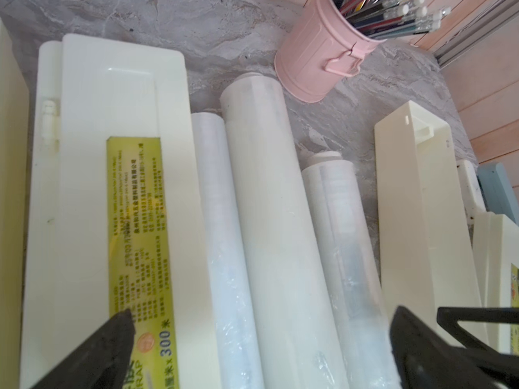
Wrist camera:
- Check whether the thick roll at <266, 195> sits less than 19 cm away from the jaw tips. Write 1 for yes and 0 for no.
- 1
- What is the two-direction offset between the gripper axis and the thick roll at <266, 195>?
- 0.5 cm to the right and 3.3 cm down
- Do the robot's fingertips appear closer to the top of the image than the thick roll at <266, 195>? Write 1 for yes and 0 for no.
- 0
